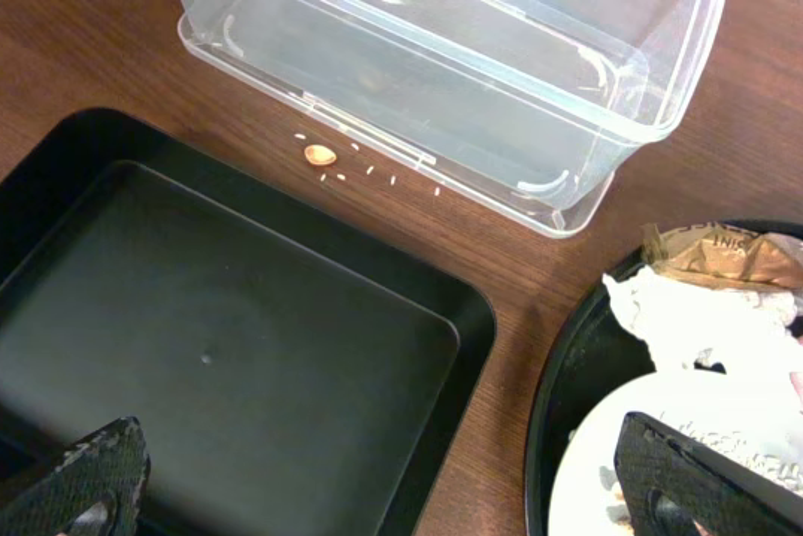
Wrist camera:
- Is the claim 'the white tissue near (702, 326) is not on the left side of the photo' correct?
- yes
- Turning the photo upside down by spinning it 180 degrees, on which side would the small black tray near (599, 357) appear, left or right?
- left
